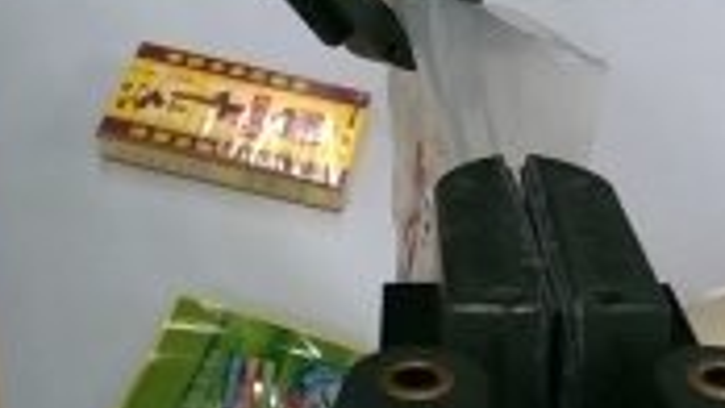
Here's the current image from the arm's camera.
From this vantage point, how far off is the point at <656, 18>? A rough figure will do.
Approx. 52 centimetres
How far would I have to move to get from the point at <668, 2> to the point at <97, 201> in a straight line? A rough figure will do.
Approx. 34 centimetres
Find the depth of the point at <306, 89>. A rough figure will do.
Approx. 45 centimetres
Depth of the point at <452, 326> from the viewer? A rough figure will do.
Approx. 8 centimetres
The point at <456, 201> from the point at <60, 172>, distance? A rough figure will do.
Approx. 38 centimetres
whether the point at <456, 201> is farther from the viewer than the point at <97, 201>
No
